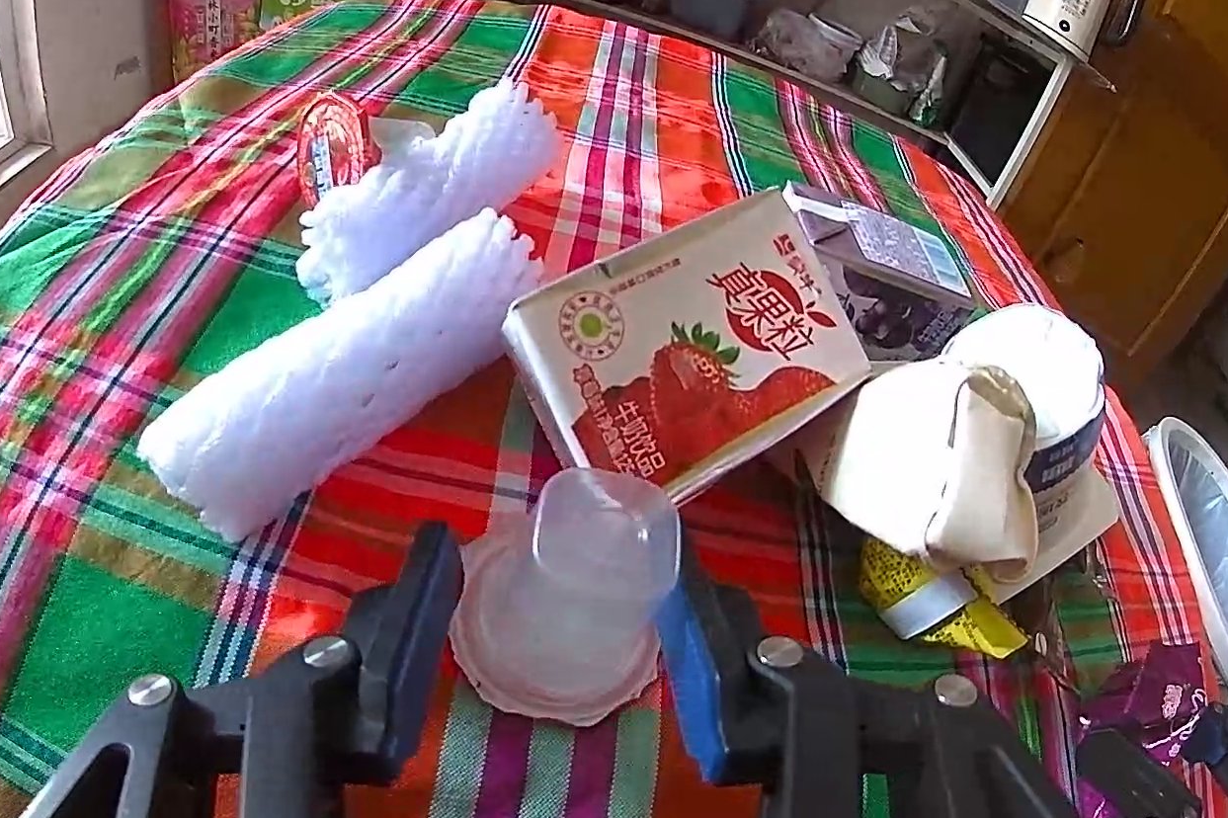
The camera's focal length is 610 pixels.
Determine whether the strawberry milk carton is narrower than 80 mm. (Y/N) Y
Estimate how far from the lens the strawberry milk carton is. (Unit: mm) Looks like 124 mm.
